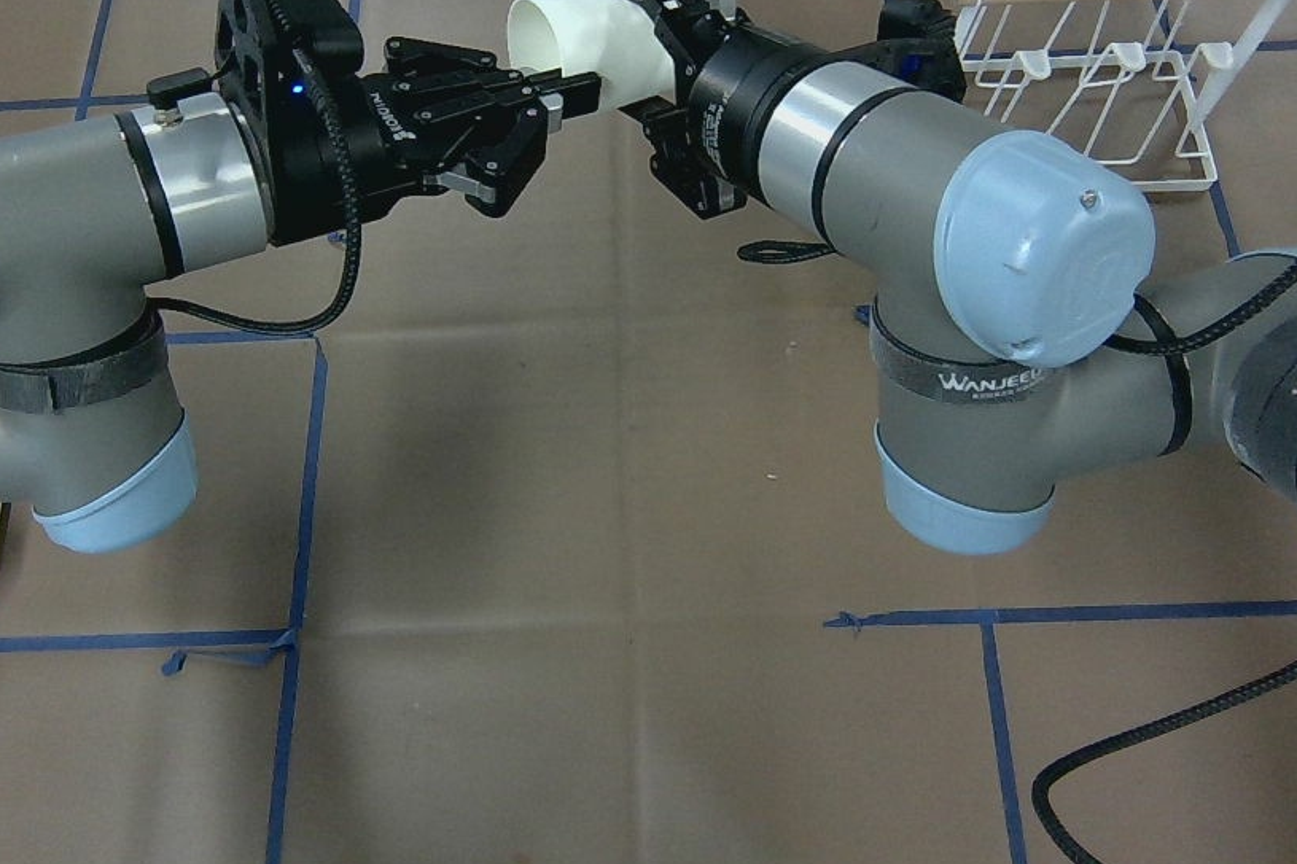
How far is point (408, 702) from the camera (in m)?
0.774
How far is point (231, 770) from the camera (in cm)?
76.5
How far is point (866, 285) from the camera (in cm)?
88.9
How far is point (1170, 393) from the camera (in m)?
0.457
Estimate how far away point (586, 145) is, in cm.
95.3
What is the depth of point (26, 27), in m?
1.045
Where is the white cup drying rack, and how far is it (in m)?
(1184, 107), 0.926 m
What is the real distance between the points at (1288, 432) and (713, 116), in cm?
26.4
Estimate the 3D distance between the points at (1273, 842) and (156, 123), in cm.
78.4
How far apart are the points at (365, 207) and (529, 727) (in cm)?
41.6
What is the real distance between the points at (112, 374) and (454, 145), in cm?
18.4
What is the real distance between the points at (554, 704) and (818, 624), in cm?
19.3
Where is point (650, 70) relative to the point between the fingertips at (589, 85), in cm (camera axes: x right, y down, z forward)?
3.2, -0.8, 0.3
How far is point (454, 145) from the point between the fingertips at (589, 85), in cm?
9.8
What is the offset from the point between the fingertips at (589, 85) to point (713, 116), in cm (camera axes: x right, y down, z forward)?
5.8, 3.2, -7.8
